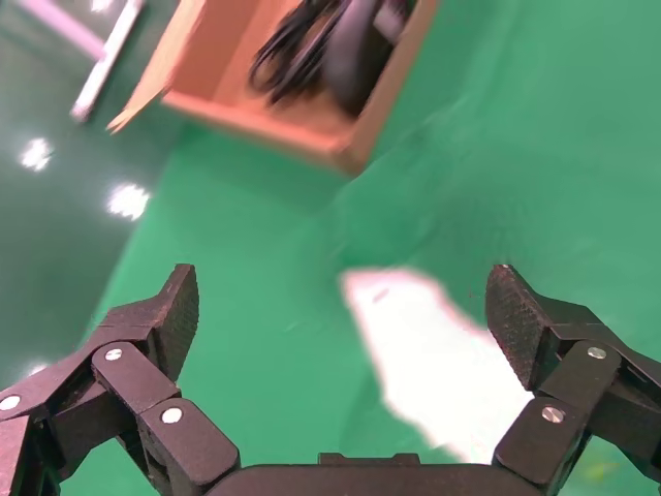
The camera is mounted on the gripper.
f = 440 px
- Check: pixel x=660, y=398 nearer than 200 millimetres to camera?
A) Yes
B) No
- A
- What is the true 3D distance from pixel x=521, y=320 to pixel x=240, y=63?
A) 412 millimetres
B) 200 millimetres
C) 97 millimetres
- A
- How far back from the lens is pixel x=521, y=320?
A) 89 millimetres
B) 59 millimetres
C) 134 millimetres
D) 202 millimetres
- C
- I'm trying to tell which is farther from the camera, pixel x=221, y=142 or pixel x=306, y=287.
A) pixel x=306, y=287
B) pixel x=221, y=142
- B
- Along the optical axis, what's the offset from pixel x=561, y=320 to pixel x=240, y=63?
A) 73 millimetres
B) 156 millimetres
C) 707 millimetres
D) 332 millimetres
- D
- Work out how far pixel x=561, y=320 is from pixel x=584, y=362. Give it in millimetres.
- 20 millimetres.
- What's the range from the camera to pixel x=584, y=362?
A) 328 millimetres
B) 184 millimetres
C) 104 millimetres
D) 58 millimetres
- C
